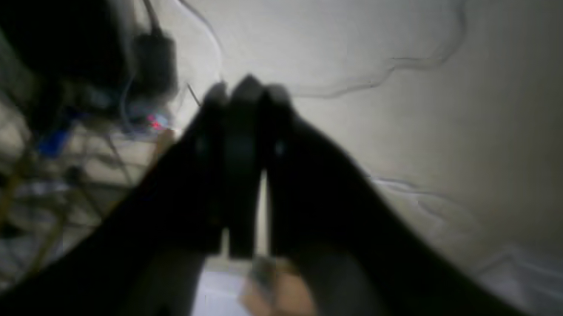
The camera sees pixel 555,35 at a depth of 8.1 inches.
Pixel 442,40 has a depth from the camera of 8.5 inches.
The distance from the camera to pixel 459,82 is 9.2 inches.
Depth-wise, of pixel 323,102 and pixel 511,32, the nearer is pixel 511,32.
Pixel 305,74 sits 9.6 inches from the camera.
